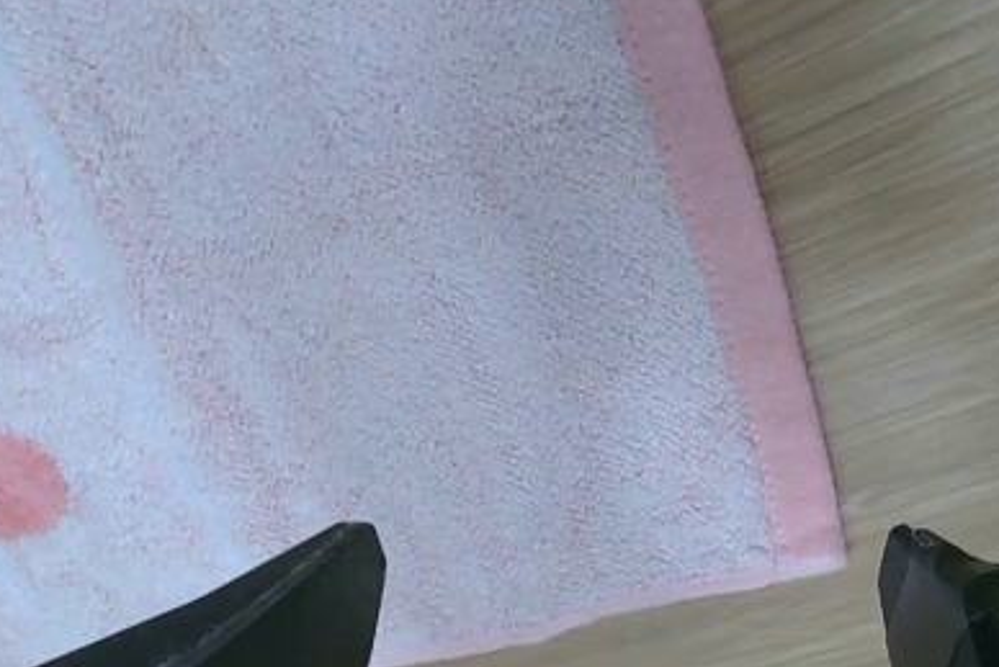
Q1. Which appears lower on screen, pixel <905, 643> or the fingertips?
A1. Pixel <905, 643>.

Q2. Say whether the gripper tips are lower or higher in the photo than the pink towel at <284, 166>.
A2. Lower.

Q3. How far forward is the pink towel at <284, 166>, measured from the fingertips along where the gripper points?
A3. 10.3 centimeters.

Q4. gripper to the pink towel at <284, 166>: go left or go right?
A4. Left.

